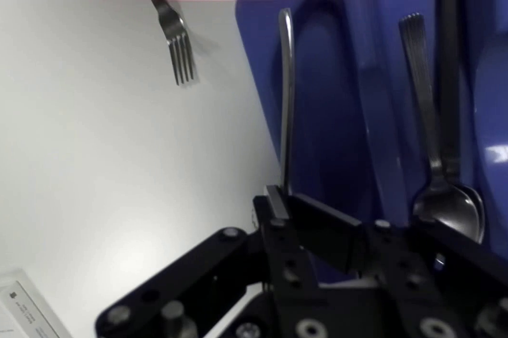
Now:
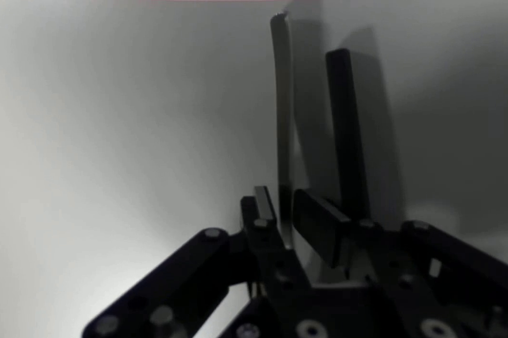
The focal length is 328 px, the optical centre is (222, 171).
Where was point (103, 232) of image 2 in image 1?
[17, 48]
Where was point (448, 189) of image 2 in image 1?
out of view
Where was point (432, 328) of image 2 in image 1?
on the gripper
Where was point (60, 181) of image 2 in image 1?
out of view
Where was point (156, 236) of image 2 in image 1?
[50, 25]
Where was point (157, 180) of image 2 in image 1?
out of view
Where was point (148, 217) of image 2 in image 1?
[41, 12]
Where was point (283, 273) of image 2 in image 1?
on the gripper
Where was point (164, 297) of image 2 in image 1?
on the gripper
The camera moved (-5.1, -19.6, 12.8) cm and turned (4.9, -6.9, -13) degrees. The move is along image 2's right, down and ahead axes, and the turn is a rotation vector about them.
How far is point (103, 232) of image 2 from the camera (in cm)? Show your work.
Match in image 1: (17, 48)
Lens distortion: small
Corrected for the turn = (17, 48) rotated by (-4.9, 6.9, 13) degrees = (100, 50)
Disparity in y = 50 - 232 = -182 px
Pixels from centre = 50 - 171 = -121 px
Depth = (focal length * move down - pixels from centre * move ahead) / disparity = (328 * (-19.6) - (-121) * 12.8) / (-182) = (-6428.8 - (-1548.8)) / (-182) = -4880 / (-182) = 26.8 cm
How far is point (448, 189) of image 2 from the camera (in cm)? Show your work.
Match in image 1: out of view, so can't triangulate
Estimated depth ≈ 13.2 cm
